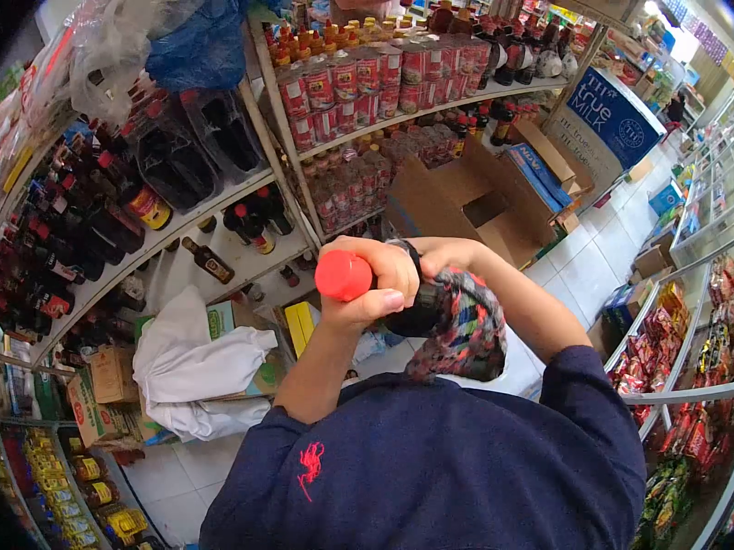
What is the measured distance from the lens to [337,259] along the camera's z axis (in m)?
0.168

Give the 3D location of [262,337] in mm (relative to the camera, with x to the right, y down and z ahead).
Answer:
(-266, 159, 674)

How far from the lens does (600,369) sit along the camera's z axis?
23.0 cm

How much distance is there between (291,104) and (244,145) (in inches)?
5.00

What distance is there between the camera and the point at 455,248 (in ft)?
0.827

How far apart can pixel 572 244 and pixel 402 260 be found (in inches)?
66.82

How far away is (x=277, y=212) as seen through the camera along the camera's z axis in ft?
2.806

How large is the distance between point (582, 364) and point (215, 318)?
29.34 inches

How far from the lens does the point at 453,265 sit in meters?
0.255

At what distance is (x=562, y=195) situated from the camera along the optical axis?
0.747 metres

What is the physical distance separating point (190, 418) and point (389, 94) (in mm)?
884

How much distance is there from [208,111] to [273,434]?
51.3cm

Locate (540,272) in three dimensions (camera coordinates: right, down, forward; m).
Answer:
(0.966, -0.014, 1.360)

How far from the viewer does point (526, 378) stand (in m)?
0.334

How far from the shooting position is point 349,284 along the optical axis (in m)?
0.167

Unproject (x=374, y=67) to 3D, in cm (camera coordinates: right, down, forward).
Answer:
(1.1, -40.6, 44.2)

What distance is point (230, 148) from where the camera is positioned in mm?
478
